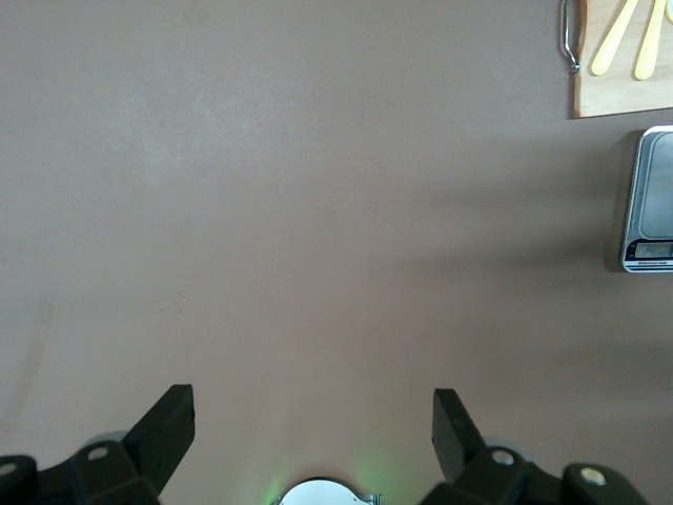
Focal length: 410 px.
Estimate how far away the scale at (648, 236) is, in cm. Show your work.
True size ≈ 20.0 cm
Edges: (647, 129), (647, 271)
Size in pixels = 271 - 129 = 142 px
Distance = focal length × true size / size in pixels = 410 × 20.0 / 142 = 57.7 cm
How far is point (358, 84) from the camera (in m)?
0.550
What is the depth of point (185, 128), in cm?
56.6
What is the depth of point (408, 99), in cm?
55.5
